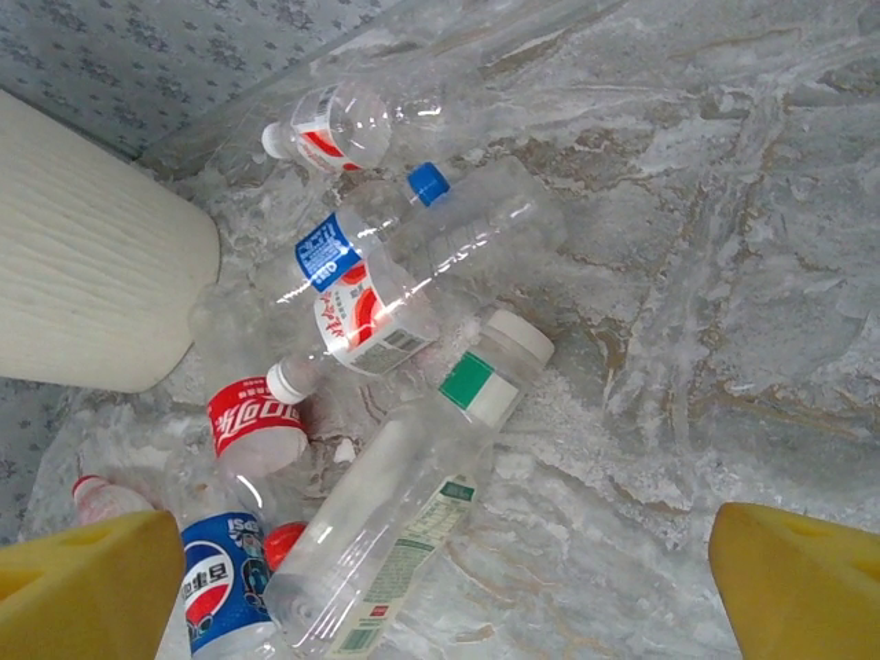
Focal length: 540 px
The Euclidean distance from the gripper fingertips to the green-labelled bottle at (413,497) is 0.18 meters.
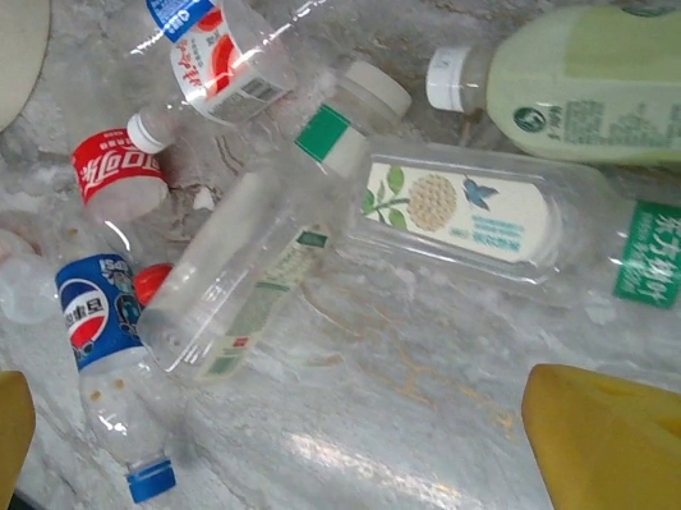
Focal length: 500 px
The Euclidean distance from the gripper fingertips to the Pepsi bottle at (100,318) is 0.29 meters.
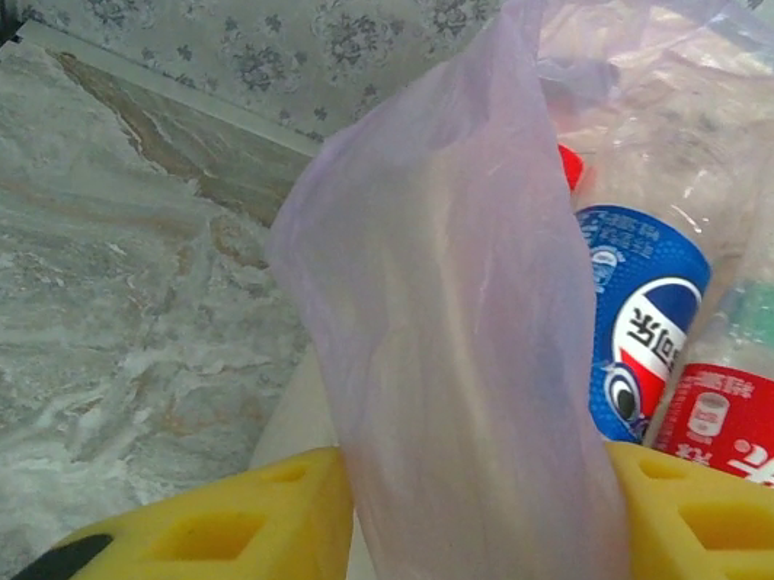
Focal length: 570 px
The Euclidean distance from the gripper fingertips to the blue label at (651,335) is 0.12 meters.
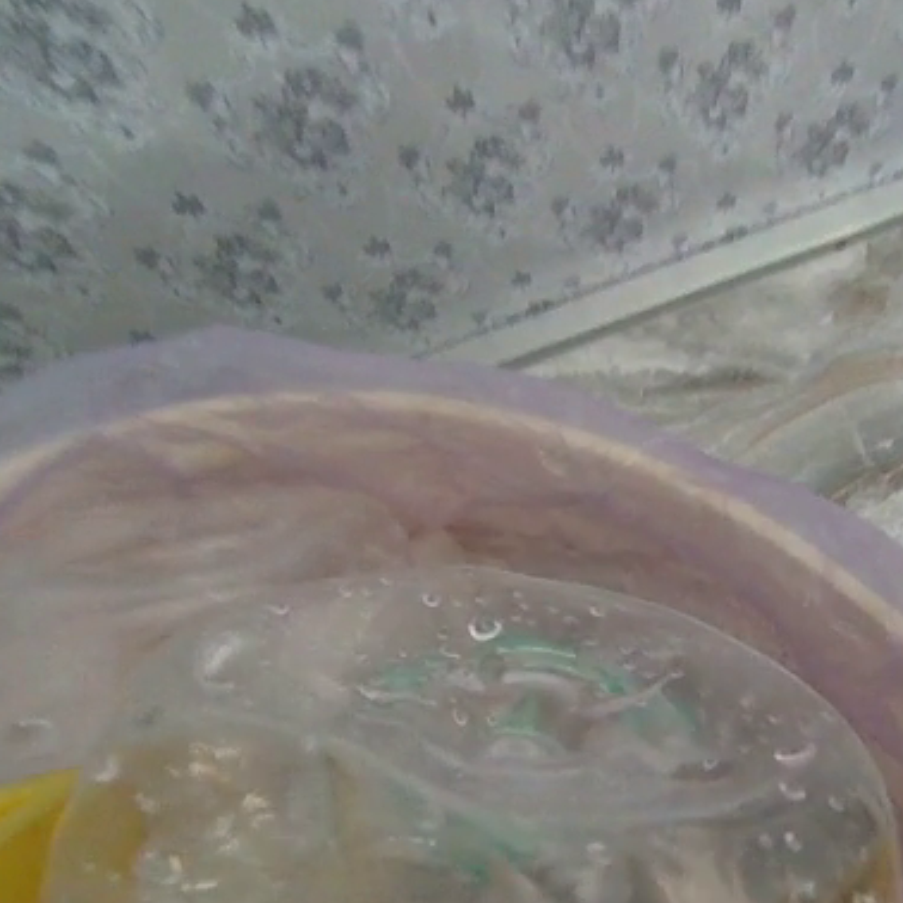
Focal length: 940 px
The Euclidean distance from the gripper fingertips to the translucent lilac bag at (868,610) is 0.05 meters.
